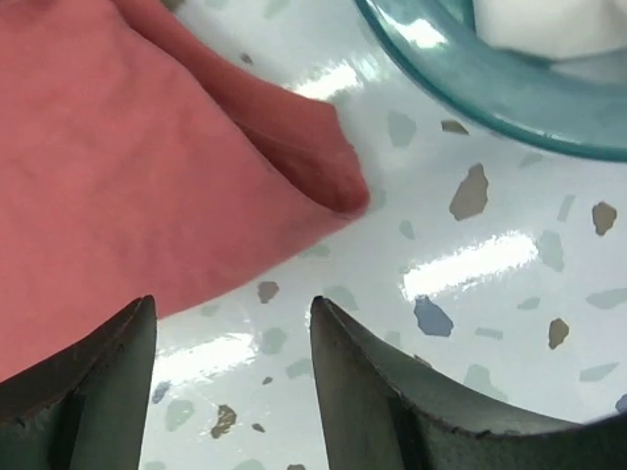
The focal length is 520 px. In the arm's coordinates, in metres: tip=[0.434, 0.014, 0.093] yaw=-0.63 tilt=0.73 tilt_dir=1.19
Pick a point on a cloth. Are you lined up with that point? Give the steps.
Cloth: pixel (33, 155)
Going straight down, the gripper lands at: (271, 261)
Offset right in the image ≈ -0.110 m
Offset up in the image ≈ 0.045 m
Image right, in the arm's axes = (cos(yaw), sin(yaw)) = (cos(-0.63), sin(-0.63)) = (0.808, -0.589)
Image up, in the arm's axes = (-sin(yaw), cos(yaw)) = (0.589, 0.808)
Move = offset right × image right + offset up × image up = -0.110 × (0.808, -0.589) + 0.045 × (0.589, 0.808) = (-0.062, 0.101) m
Goal = tip + move = (0.434, 0.014) + (-0.062, 0.101) = (0.372, 0.115) m
Length of the move = √((-0.062)² + 0.101²) = 0.119 m
Lined up (within 0.02 m)? 0.119 ≥ 0.02, so no
